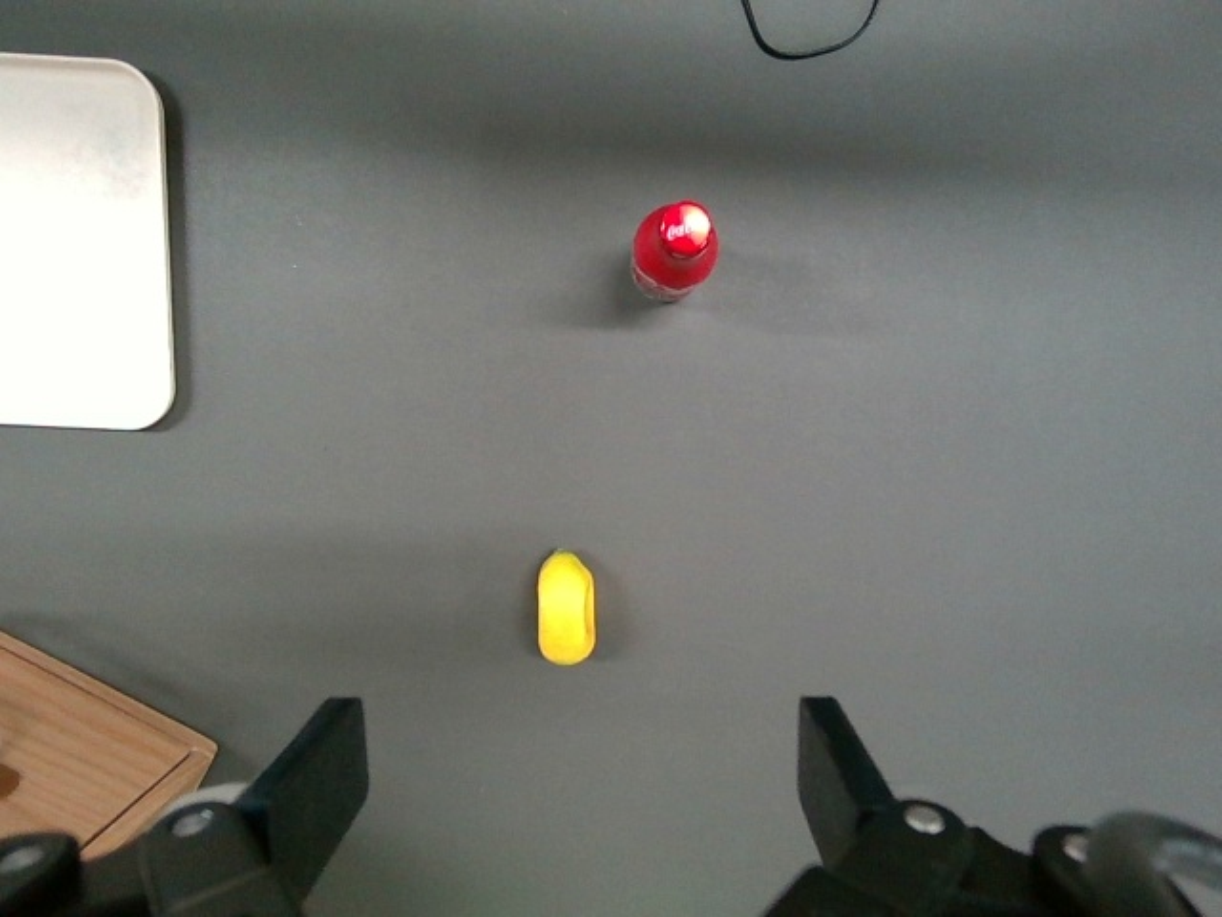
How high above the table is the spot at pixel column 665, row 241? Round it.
17 cm
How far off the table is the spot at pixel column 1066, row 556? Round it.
0 cm
